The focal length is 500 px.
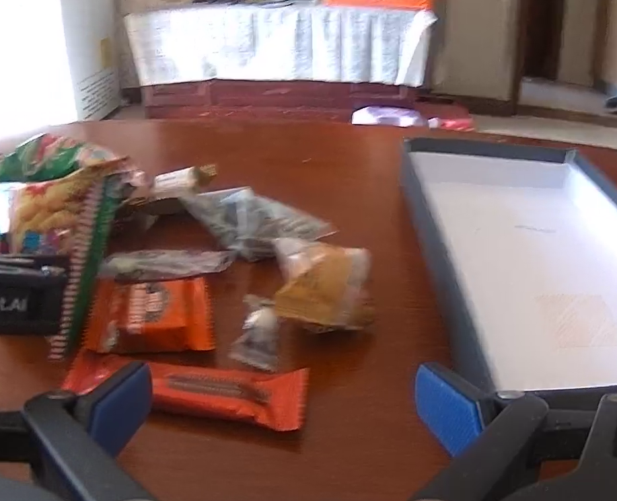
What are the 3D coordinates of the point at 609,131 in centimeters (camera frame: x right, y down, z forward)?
(154.7, -60.4, 217.0)

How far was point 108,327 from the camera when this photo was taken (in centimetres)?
25.2

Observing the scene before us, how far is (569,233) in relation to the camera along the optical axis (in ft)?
1.185

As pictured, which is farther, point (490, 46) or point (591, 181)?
point (490, 46)

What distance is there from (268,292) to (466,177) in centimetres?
23.1

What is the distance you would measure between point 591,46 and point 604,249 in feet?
11.852

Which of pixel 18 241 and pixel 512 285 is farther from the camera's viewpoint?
pixel 512 285

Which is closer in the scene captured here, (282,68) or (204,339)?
(204,339)

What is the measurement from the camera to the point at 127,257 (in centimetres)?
32.3

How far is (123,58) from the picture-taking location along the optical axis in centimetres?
222.9

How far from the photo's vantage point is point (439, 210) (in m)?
0.394

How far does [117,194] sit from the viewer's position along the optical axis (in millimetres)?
260

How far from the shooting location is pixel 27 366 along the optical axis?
0.245 metres

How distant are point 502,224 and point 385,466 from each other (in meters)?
0.237

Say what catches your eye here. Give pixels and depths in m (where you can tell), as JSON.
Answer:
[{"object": "small clear candy", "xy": [257, 339]}, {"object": "orange packet", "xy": [156, 315], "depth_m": 0.255}, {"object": "grey packet", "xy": [257, 224], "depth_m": 0.326}, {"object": "orange bar wrapper", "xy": [230, 389], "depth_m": 0.224}, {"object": "yellow-brown packet", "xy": [324, 285], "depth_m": 0.247}, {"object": "grey box", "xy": [566, 265], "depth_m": 0.322}]

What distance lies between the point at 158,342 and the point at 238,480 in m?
0.091

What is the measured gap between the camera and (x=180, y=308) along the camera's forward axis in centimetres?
26.1

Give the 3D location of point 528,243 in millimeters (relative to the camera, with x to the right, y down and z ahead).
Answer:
(164, -6, 348)
